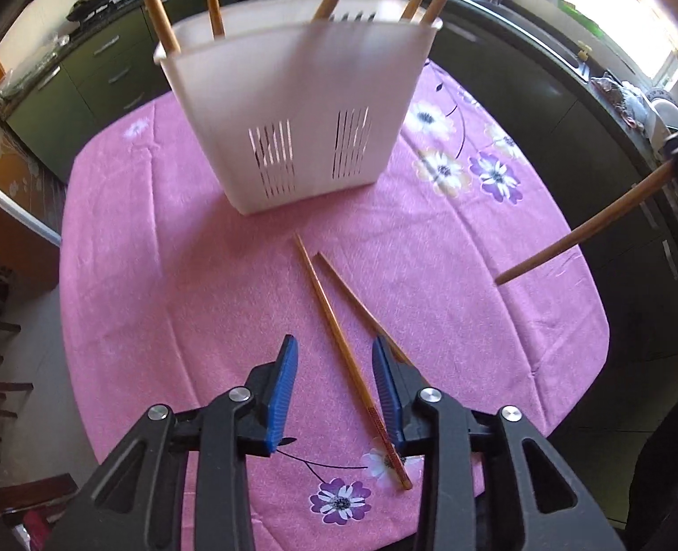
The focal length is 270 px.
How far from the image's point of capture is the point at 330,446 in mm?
173

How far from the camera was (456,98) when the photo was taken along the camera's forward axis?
301 millimetres

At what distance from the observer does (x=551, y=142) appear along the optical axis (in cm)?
46.7

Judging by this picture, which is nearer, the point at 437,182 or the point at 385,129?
the point at 385,129

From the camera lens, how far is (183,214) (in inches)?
8.62

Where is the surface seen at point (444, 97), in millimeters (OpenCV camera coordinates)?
(145, -243, 298)

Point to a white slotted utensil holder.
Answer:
(291, 118)

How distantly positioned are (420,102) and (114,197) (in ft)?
1.268

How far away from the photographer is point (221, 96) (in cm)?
10.2

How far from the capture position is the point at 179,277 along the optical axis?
0.202m

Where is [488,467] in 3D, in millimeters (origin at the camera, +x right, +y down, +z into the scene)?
(46, 58, 58)

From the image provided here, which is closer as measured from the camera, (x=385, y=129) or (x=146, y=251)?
(x=385, y=129)

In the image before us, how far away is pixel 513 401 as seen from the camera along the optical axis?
189mm

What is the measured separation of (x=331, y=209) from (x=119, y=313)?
0.708 feet

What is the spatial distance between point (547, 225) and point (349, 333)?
0.858ft

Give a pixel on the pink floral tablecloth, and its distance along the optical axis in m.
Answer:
[158,274], 0.201 m

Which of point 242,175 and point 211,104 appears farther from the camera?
point 242,175

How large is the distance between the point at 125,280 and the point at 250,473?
0.200m

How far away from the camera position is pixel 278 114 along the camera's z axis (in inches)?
5.05
